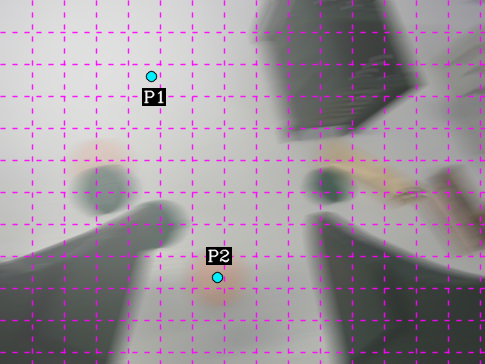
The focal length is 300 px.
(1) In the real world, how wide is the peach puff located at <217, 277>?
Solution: Approximately 2.5 inches
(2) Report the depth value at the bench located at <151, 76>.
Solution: Approximately 15.2 inches
